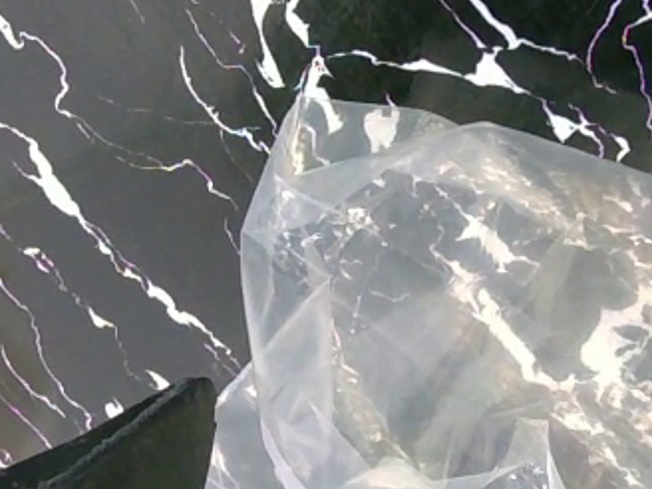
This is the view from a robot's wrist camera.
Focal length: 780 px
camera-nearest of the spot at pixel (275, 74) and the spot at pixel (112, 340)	The spot at pixel (275, 74).
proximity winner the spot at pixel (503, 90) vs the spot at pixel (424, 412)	The spot at pixel (503, 90).
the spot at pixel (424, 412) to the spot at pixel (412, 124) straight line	78 millimeters.
